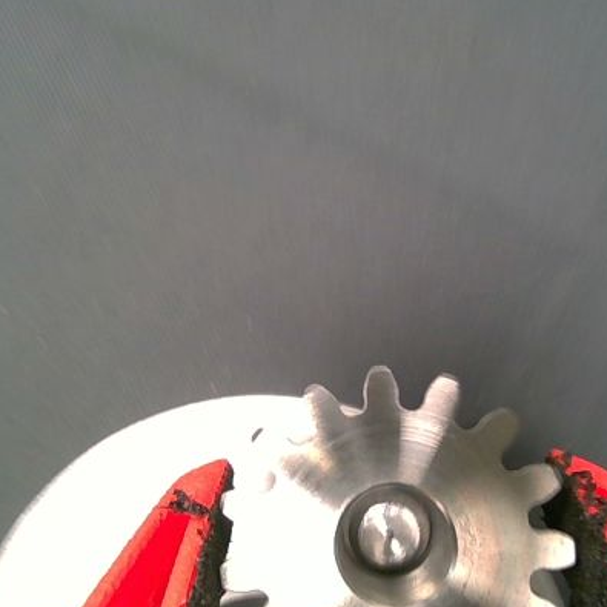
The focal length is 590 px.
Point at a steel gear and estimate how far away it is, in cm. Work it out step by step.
Pixel: (388, 543)
Endpoints: (232, 532), (558, 532)
Span in the image = 558 - 232 = 326 px
True span ≈ 4.4 cm
Distance = focal length × true span / span in the image = 590 × 4.4 / 326 = 8.0 cm
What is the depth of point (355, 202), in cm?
14.0
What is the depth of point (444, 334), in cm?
14.0
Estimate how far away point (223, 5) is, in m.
0.140
